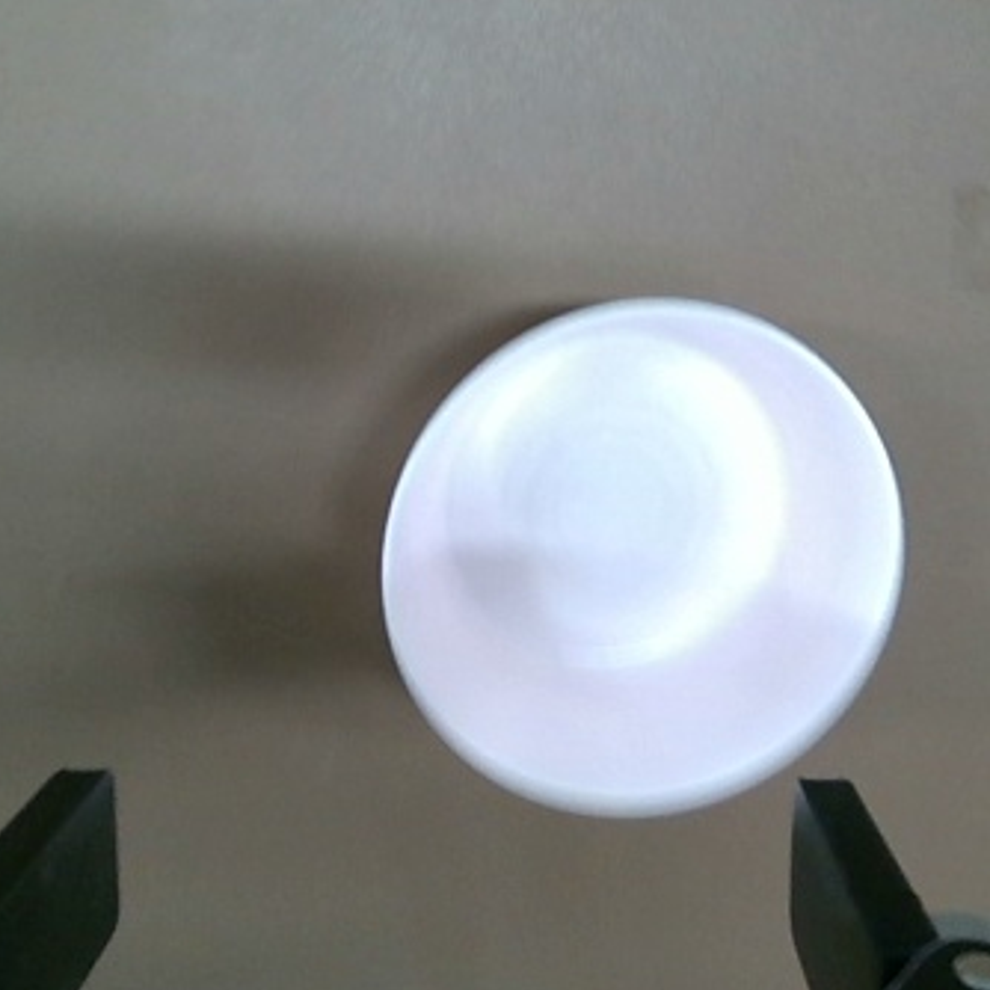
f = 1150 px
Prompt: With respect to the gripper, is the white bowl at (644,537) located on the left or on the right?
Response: Right, that's it.

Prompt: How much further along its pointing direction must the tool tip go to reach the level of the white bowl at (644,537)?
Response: 4.9in forward.

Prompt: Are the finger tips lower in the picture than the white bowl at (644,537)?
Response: Yes.

